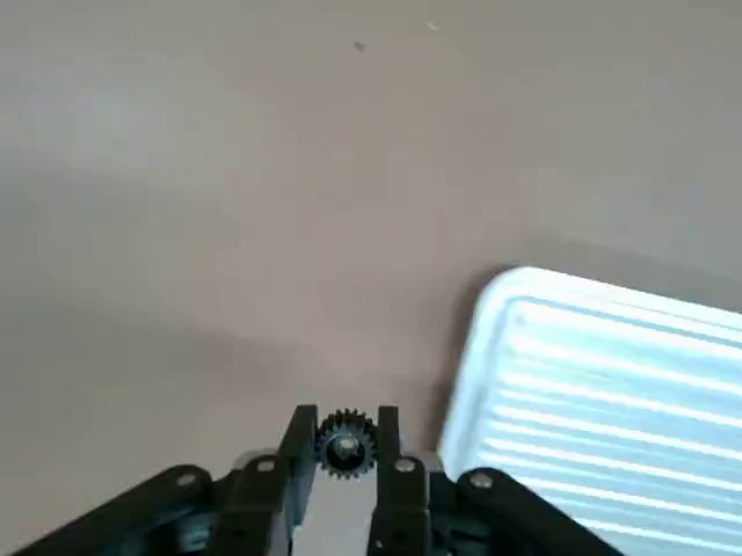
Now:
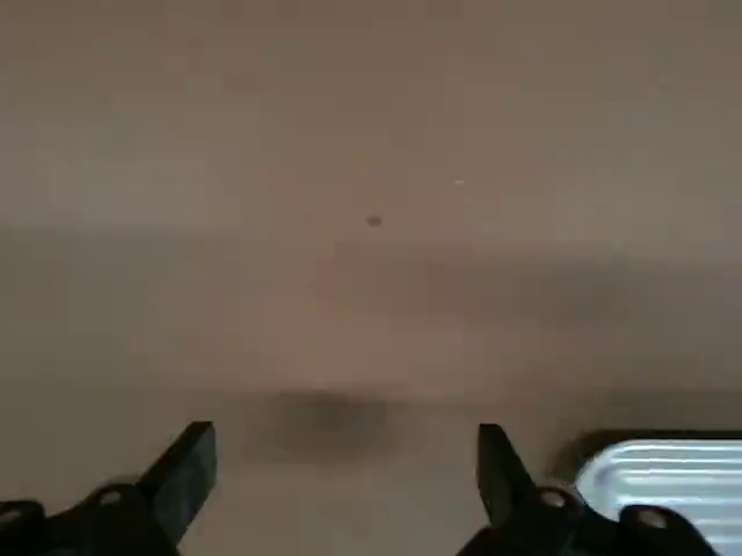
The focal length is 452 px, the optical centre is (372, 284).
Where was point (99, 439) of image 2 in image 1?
[83, 176]
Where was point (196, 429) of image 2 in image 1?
on the gripper
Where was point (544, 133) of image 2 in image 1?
[504, 0]
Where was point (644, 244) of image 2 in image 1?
[566, 114]
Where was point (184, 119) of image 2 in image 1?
out of view
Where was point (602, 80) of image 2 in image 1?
out of view
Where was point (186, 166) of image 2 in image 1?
out of view
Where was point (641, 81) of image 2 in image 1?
out of view
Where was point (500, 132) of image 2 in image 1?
out of view
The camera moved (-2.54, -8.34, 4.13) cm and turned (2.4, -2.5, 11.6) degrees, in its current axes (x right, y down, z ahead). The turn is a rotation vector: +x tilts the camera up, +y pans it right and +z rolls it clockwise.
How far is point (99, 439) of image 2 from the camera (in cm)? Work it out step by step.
In image 1: (83, 176)
Lens distortion: small
Without the rotation = (83, 176) rotated by (-2.4, 2.5, -11.6) degrees = (98, 254)
Disparity in y = 254 - 439 = -185 px
Pixels from centre = 254 - 284 = -30 px
Depth = (focal length × move down - pixels from centre × move ahead) / disparity = (452 × (-8.34) - (-30) × 4.13) / (-185) = (-3769.68 - (-123.9)) / (-185) = -3645.78 / (-185) = 19.7 cm
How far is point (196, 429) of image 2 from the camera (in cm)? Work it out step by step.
In image 1: it moves with the camera, so can't triangulate
Depth by eye ≈ 13.2 cm
